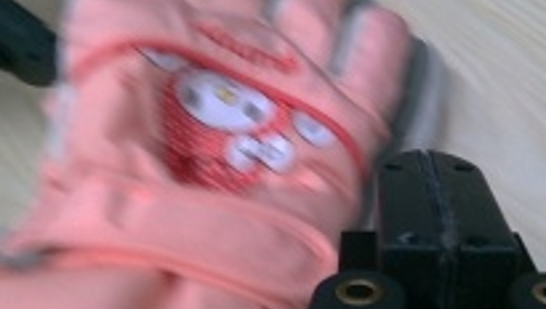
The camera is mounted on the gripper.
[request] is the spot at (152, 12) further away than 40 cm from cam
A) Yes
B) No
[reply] B)
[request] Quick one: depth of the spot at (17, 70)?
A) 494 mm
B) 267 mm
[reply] B)
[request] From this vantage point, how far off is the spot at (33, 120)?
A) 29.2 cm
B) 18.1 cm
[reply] A)
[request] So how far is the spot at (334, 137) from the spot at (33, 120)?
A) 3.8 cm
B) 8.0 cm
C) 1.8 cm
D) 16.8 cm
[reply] D)
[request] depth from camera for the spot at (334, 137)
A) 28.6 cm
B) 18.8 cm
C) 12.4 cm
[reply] B)
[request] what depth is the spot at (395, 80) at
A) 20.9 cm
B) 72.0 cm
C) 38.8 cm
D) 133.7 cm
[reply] A)
